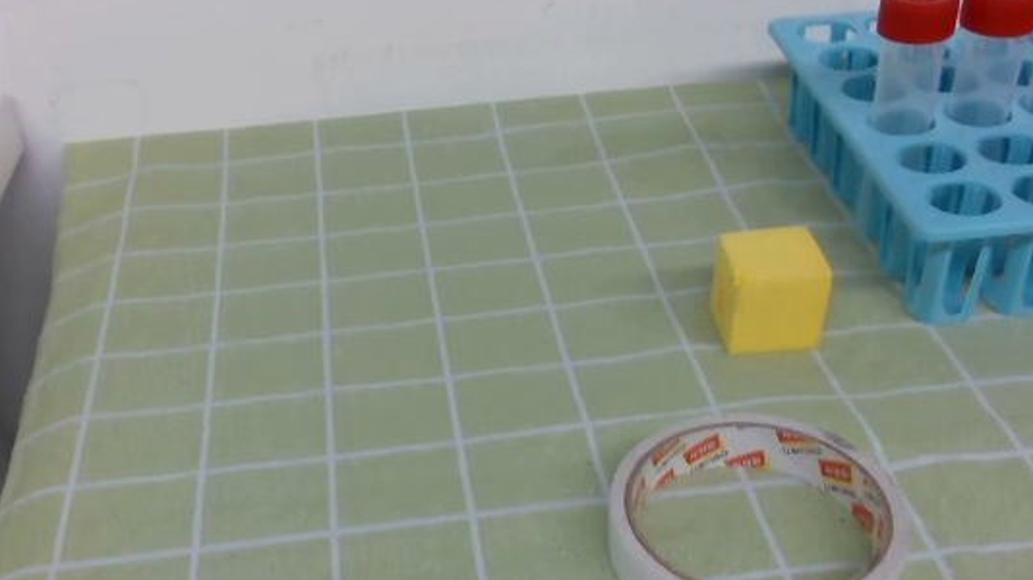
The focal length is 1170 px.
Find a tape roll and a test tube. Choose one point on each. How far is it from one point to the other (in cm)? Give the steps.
Tape roll: pixel (751, 441), depth ≈ 43.7 cm
Test tube: pixel (919, 6), depth ≈ 48.9 cm
Gap across the image ≈ 19.7 cm
Depth gap = 48.9 − 43.7 = 5.2 cm
Straight-line distance = √(gap across the image² + depth gap²) = √(19.7² + 5.2²) = 20.4 cm
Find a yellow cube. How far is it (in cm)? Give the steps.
Position in the image: (772, 271)
Opposite edges: (767, 230), (774, 350)
Size in pixels = √((774 − 767)² + (350 − 230)²) = 120 px
Actual size ≈ 5.0 cm
Distance = focal length × actual size / size in pixels = 1170 × 5.0 / 120 = 48.8 cm
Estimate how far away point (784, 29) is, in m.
0.64
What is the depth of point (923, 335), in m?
0.50
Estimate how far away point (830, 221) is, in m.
0.58
